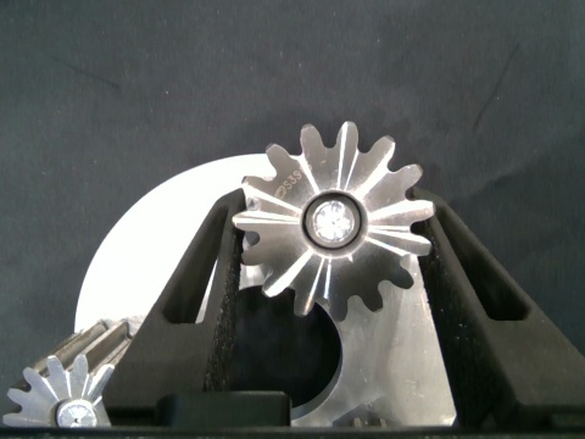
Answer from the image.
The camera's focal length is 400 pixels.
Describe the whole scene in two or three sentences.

A black two-fingered gripper is closed around a shiny metal gear with a round fastener at its center. Behind it is a round, pale base with a dark circular opening, resting on a dark surface. Another toothed metal gear is partly visible in the lower left corner.

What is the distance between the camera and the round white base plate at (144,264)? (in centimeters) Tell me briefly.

12.8 cm from the camera.

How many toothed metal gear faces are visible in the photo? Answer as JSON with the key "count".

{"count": 2}

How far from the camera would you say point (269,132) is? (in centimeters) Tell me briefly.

About 13.5 cm from the camera.

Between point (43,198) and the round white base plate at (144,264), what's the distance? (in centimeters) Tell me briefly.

roughly 4.7 cm

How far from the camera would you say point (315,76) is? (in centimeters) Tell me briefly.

13.3 cm or so.

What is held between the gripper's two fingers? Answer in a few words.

A silver metal gear

